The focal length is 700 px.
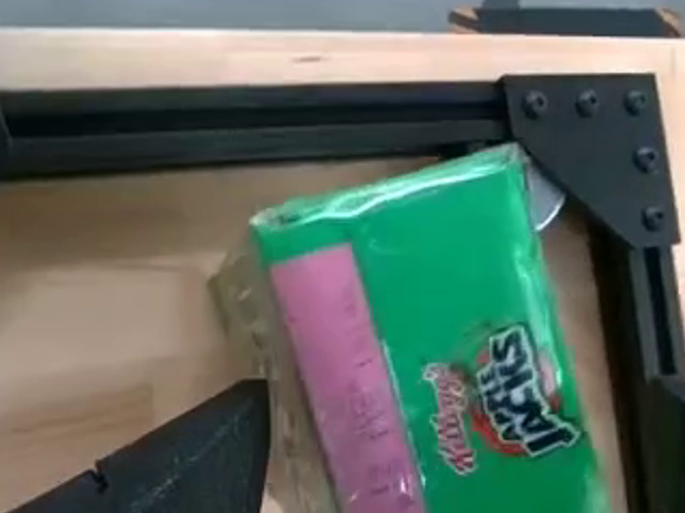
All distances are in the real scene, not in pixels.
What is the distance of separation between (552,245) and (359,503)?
0.544ft

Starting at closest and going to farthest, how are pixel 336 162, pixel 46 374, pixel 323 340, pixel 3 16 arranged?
pixel 323 340 < pixel 46 374 < pixel 336 162 < pixel 3 16

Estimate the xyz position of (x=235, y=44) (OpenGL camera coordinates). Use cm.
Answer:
(-3.2, 6.4, -21.7)

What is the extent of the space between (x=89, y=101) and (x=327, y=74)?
72 mm

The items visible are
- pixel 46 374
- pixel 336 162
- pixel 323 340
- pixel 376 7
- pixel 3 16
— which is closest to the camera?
pixel 323 340

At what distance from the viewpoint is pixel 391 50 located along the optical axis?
0.231 m

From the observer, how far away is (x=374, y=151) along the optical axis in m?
0.218

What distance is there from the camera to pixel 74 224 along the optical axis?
204 mm

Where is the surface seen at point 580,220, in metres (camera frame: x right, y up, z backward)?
(0.086, 0.013, -0.245)

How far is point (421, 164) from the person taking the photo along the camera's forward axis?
0.230 meters

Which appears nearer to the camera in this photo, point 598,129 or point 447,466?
point 447,466

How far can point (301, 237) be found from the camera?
0.098 m

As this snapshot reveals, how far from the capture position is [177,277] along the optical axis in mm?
209

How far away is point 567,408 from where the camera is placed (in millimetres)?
102

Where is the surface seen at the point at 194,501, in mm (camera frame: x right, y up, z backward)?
(-16, -27, -76)

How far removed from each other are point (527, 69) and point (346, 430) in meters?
0.185

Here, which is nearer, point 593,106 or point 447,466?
point 447,466

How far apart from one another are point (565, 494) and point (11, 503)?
0.156 meters

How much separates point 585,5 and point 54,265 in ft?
4.301

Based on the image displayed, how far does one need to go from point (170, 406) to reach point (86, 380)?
2.4 centimetres

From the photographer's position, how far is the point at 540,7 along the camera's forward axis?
4.148 feet

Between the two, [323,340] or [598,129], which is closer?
[323,340]

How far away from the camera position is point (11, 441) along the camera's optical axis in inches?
7.61
